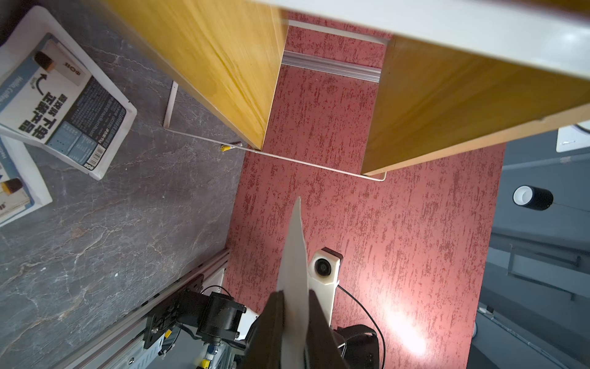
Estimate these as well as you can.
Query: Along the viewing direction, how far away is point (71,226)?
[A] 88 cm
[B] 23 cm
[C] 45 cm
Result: B
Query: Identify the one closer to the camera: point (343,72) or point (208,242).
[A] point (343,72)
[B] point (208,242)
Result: B
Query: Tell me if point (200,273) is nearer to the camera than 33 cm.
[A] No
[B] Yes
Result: A
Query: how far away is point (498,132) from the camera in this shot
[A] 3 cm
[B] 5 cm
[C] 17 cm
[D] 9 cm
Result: D
